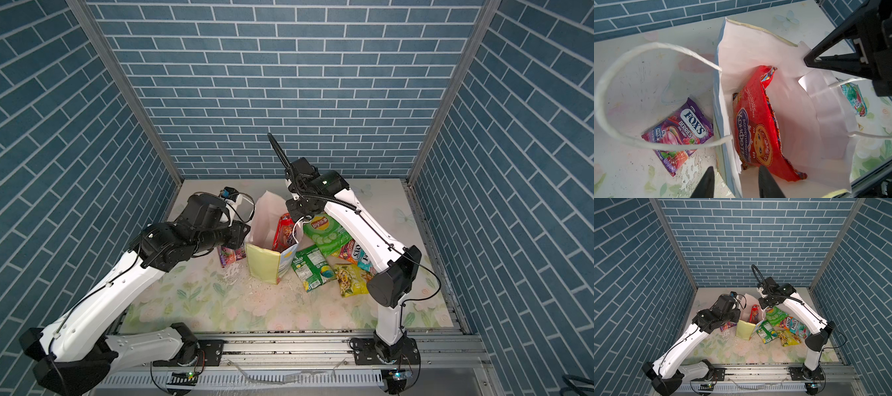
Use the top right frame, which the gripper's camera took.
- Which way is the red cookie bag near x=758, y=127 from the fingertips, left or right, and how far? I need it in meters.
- 0.040 meters right
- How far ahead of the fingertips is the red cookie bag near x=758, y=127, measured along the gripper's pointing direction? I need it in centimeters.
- 12.4 centimeters
